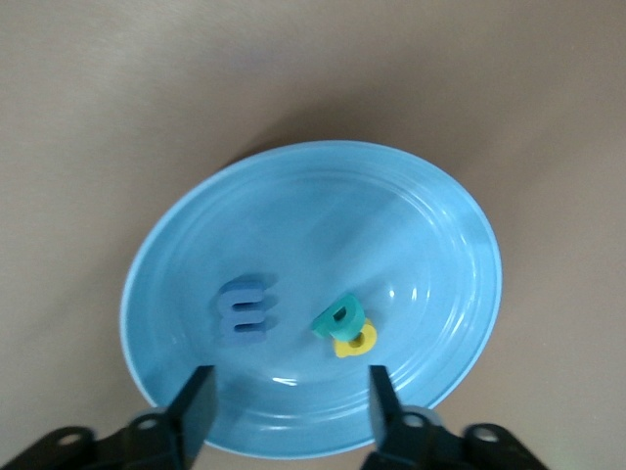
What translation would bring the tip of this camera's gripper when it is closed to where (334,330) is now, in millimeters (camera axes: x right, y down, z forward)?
(20, -11, 47)

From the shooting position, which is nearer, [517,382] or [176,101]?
[176,101]

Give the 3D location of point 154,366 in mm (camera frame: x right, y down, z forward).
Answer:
(-84, 66, 196)

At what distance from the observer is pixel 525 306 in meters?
0.251

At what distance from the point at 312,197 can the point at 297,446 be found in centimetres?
15.7

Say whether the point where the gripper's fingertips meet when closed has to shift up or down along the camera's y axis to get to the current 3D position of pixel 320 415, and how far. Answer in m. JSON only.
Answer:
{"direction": "down", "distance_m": 0.050}

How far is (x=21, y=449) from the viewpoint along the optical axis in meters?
0.226

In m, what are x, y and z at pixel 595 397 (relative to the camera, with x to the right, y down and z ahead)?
(0.227, 0.128, 0.306)

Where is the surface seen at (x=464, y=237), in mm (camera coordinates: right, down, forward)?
(78, -1, 198)

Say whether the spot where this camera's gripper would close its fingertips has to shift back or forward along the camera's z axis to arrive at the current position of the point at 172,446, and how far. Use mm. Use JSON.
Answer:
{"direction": "back", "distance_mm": 68}

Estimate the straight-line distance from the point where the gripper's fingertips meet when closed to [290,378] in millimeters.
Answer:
73

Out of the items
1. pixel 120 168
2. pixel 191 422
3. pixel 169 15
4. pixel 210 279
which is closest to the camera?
pixel 191 422

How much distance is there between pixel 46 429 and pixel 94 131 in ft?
0.597

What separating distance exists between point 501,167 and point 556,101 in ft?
0.138

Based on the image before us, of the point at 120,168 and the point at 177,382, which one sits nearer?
the point at 120,168

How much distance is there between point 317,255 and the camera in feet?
0.662

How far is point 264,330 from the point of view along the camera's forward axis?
209mm

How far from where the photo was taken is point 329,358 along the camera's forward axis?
0.232 m

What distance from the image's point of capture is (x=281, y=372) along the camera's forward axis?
230mm

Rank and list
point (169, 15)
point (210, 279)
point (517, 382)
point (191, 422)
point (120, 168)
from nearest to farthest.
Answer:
point (191, 422), point (169, 15), point (120, 168), point (210, 279), point (517, 382)

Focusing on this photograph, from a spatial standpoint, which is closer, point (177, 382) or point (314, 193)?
point (314, 193)

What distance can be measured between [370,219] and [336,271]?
1.35 inches

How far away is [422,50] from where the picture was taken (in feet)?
0.570

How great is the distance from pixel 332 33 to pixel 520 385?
0.904ft

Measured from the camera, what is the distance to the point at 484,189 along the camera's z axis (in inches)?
8.26

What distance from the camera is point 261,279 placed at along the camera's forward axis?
0.202 metres

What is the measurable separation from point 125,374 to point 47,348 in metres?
0.043
